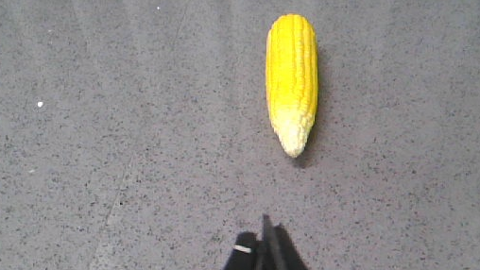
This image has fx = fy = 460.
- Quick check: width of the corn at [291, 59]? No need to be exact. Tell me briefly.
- About 4 centimeters across.
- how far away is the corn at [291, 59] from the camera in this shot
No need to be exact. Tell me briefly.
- Estimated at 42 centimeters.
